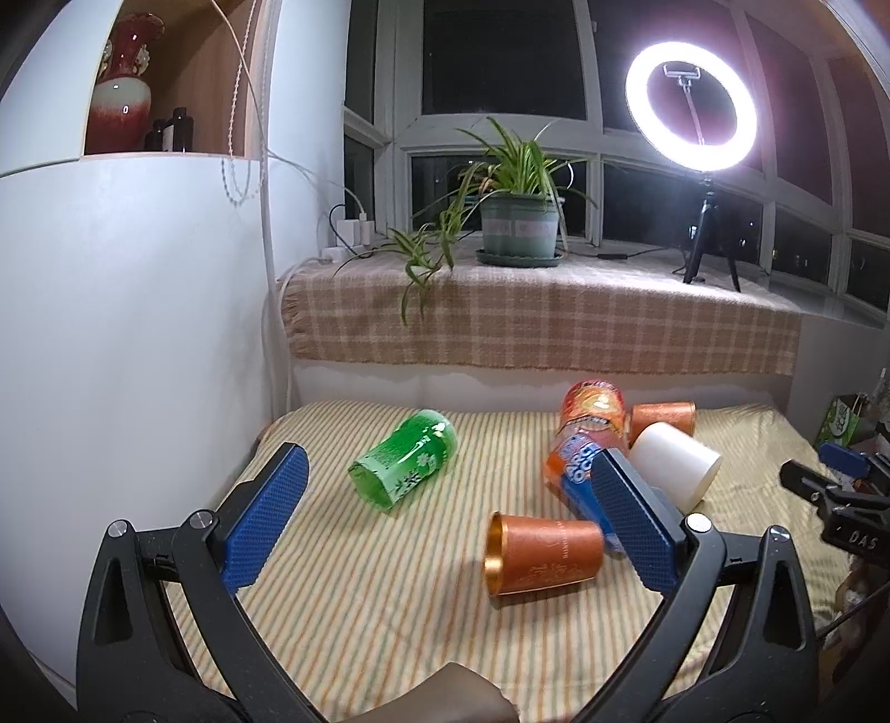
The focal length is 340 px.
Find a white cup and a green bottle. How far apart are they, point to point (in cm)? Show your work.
White cup: at (672, 462), depth ≈ 28.0 cm
Green bottle: at (421, 445), depth ≈ 34.1 cm
Offset in the image plane ≈ 25.4 cm
Depth offset = 34.1 - 28.0 = 6.1 cm
Distance = √(offset in the image plane² + depth offset²) = √(25.4² + 6.1²) = 26.1 cm
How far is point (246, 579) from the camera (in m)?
0.059
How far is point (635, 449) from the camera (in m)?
0.324
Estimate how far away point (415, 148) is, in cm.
101.9
